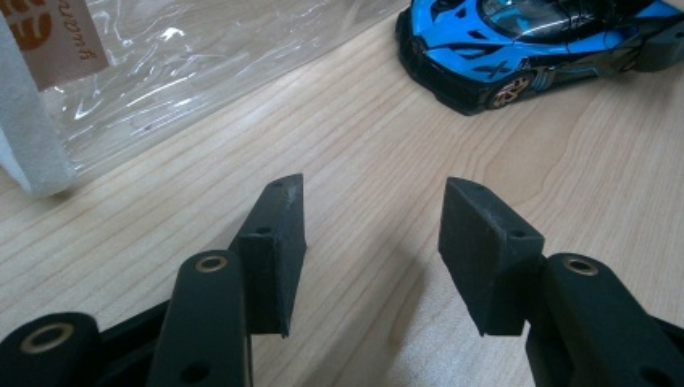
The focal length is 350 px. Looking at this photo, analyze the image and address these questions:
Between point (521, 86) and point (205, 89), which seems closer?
point (205, 89)

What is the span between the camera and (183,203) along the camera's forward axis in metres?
0.109

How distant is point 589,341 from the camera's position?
0.048 meters

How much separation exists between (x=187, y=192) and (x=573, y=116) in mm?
177

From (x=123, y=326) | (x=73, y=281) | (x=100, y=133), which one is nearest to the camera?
(x=123, y=326)

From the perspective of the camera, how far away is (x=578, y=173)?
15.0cm

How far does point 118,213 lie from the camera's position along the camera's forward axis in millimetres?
103

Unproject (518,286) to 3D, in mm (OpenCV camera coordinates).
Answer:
(36, 19, 70)

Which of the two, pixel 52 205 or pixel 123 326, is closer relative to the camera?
pixel 123 326

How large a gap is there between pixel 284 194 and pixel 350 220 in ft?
0.123

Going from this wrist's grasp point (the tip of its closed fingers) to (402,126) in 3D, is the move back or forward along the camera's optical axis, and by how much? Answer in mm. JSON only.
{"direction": "forward", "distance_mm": 31}

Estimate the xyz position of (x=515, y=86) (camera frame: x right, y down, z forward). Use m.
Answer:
(0.078, -0.048, 0.156)

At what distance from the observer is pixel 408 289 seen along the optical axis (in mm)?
109

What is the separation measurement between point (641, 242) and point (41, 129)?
0.200 m

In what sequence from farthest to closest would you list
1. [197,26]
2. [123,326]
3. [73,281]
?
[197,26]
[73,281]
[123,326]

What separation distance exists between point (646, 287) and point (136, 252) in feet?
0.565

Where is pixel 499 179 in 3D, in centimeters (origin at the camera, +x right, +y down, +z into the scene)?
(6.3, -0.6, 14.0)

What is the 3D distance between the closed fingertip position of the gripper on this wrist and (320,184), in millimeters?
22

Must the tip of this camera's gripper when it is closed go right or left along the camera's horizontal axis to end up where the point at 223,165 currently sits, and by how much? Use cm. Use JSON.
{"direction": "left", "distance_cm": 5.0}

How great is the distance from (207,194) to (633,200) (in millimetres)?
172

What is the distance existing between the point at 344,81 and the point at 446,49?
4.8 centimetres

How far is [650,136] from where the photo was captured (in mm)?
175

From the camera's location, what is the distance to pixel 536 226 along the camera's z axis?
0.430ft

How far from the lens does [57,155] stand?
0.287 feet

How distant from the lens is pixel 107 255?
0.318 ft

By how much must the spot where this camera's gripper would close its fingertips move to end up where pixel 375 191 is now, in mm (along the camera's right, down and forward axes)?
(2, -8, 12)
